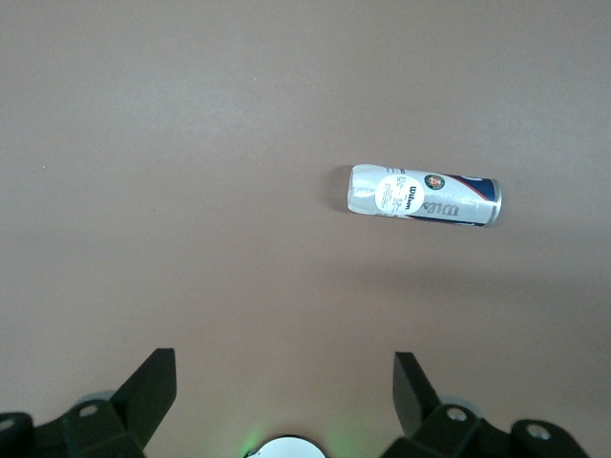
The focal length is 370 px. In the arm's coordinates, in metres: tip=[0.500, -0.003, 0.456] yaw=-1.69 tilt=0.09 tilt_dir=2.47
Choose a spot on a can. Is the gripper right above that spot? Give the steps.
Can: at (380, 191)
Going straight down, the gripper lands at: (314, 225)
Error right in the image ~ 0.098 m
Error up in the image ~ 0.059 m
Image right, in the arm's axes = (cos(yaw), sin(yaw)) = (cos(-1.69), sin(-1.69)) = (-0.119, -0.993)
Image up, in the arm's axes = (-sin(yaw), cos(yaw)) = (0.993, -0.119)
Move = error right * image right + error up * image up = 0.098 * (-0.119, -0.993) + 0.059 * (0.993, -0.119) = (0.047, -0.104) m
Goal = tip + move = (0.500, -0.003) + (0.047, -0.104) = (0.547, -0.107) m
Distance to move = sqrt(0.047**2 + (-0.104)**2) = 0.114 m
Lined up (within 0.02 m)? 0.114 >= 0.02, so no
